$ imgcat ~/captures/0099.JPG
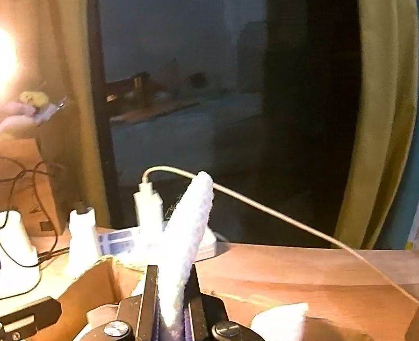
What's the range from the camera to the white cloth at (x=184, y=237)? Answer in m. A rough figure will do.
Looks like 0.11 m.
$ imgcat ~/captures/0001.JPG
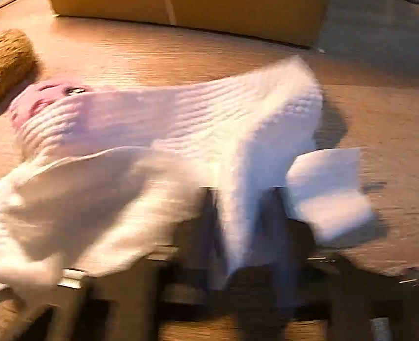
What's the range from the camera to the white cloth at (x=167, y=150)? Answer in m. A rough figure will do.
The depth is 0.15 m.
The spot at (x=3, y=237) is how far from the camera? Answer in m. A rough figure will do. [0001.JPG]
About 0.12 m.
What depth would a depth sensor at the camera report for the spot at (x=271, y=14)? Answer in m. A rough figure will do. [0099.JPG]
It's about 0.67 m away.
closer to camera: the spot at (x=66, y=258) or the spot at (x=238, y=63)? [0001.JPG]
Pretty sure it's the spot at (x=66, y=258).
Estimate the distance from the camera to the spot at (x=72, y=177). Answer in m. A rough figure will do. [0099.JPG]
It's roughly 0.45 m from the lens.
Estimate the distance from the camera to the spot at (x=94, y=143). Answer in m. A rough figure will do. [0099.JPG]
Approximately 0.46 m.
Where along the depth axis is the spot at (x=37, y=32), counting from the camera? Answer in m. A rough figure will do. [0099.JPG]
The depth is 0.41 m.
